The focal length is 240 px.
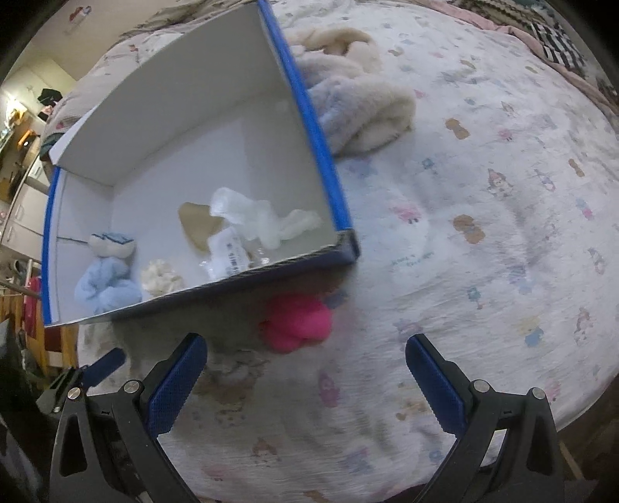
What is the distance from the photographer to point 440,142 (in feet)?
0.58

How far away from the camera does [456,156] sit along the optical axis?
17.1cm

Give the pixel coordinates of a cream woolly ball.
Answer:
(160, 276)

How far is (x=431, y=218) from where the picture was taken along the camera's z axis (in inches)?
6.70

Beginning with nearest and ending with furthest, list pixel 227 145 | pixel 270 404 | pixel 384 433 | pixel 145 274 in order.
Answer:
pixel 384 433, pixel 270 404, pixel 145 274, pixel 227 145

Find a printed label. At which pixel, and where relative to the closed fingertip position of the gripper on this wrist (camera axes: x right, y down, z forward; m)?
(228, 259), offset (-0.068, -0.044, 0.065)

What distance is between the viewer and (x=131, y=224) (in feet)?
0.82

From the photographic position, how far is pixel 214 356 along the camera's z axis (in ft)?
0.62

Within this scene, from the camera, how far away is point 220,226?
0.20m

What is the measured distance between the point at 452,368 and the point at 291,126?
231 millimetres

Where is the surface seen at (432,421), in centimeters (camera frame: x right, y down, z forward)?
(9.0, 11.0, 12.8)

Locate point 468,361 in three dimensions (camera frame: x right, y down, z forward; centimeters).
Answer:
(11.6, 6.7, 13.4)

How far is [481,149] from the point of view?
0.16m

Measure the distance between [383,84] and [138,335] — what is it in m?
0.36

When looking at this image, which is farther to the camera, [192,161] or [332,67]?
[192,161]

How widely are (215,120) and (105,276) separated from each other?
221 mm

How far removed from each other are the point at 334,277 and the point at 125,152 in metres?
0.32

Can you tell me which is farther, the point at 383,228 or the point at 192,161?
the point at 192,161

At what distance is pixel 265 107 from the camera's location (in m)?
0.21

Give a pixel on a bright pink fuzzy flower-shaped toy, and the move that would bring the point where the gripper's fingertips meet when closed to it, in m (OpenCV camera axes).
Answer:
(298,320), offset (-0.008, -0.002, 0.025)
